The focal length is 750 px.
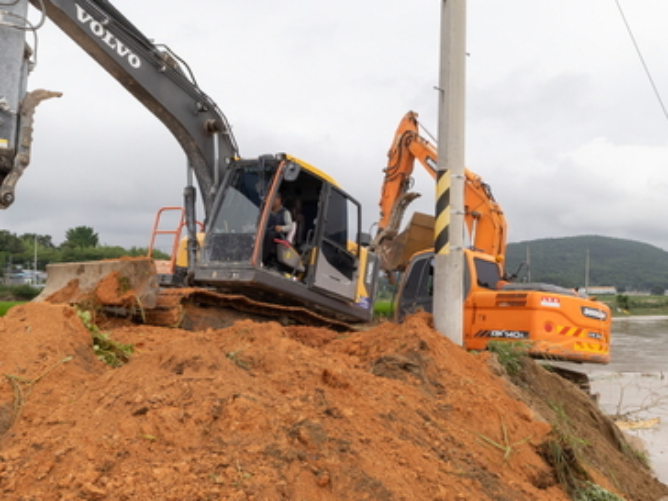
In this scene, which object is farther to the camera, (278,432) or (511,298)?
(511,298)

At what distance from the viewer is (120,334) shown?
20.7ft

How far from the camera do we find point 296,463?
11.5 ft

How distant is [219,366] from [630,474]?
15.7 feet

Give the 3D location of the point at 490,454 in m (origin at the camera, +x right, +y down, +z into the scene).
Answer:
(1.03, 1.33, 4.80)

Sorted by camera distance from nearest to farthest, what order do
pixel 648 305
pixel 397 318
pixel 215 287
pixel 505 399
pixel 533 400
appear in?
pixel 505 399, pixel 533 400, pixel 215 287, pixel 397 318, pixel 648 305

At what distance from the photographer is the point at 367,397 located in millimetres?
4655

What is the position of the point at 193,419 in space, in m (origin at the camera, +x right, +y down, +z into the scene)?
(-0.67, 0.82, 3.69)

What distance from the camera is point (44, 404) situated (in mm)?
4075

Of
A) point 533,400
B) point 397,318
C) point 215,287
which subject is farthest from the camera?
point 397,318

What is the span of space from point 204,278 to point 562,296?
461 centimetres

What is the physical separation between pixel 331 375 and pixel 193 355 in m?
0.83

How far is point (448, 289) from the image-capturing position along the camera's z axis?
6944 millimetres

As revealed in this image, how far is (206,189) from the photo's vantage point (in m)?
9.73

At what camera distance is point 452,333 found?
6.97 meters

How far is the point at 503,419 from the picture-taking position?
211 inches

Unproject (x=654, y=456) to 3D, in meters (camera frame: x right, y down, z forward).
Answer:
(3.95, 2.54, 8.91)

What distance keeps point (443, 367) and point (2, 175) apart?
4.46m

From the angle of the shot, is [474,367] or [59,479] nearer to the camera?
[59,479]

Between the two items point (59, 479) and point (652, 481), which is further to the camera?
point (652, 481)

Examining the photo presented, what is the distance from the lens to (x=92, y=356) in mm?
5018

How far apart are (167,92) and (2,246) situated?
1599 inches

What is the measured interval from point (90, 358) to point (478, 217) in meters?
7.91
